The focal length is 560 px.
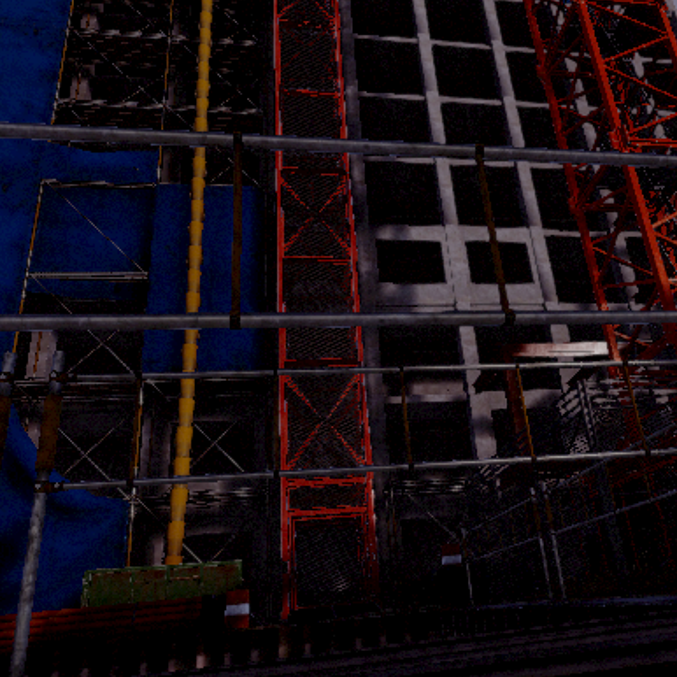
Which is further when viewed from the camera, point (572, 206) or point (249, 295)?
point (249, 295)

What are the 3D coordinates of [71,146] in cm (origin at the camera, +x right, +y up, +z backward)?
(-1091, 782, -2601)

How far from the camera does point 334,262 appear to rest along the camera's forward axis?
20694 mm

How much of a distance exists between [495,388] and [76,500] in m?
17.8

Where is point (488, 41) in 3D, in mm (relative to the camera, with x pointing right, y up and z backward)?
(8334, 15976, -31322)

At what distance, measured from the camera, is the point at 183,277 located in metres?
21.4

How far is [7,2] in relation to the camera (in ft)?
88.4

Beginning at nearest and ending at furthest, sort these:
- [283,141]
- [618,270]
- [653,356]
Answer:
[283,141] < [653,356] < [618,270]

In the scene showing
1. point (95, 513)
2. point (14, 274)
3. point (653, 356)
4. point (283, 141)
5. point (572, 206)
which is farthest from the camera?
point (14, 274)

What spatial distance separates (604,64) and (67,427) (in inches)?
833

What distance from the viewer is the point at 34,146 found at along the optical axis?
23616mm

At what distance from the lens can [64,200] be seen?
23.1 metres

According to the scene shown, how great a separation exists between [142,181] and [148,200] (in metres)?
0.70

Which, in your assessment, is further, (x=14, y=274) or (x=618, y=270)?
(x=618, y=270)

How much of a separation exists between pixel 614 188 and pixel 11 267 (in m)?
19.6

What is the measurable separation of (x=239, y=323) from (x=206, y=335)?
1956cm

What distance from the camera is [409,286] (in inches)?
939

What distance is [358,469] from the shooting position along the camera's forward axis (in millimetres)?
2569

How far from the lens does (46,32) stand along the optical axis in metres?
26.3

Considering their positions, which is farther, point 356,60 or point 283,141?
point 356,60

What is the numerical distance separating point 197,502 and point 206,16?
20.7m

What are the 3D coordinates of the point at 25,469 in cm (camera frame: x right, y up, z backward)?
(-911, -398, -1765)

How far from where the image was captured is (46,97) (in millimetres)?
24751
